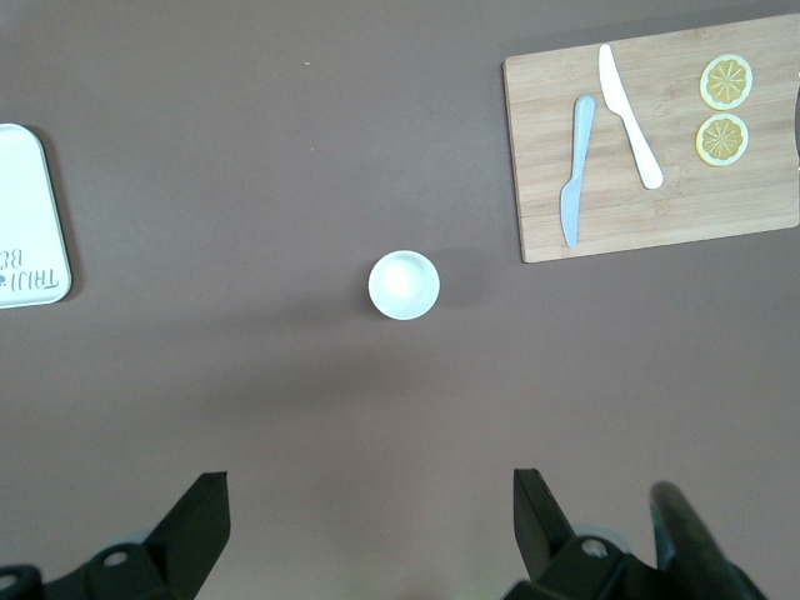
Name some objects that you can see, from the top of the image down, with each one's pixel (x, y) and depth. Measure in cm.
wooden cutting board: [659, 74]; 55.3 cm
lemon slice: [725, 83]; 55.3 cm
white plastic knife: [615, 98]; 55.7 cm
light blue plastic knife: [585, 105]; 55.8 cm
lemon slice: [721, 140]; 56.2 cm
white tray: [34, 266]; 61.1 cm
small white bowl: [404, 284]; 58.4 cm

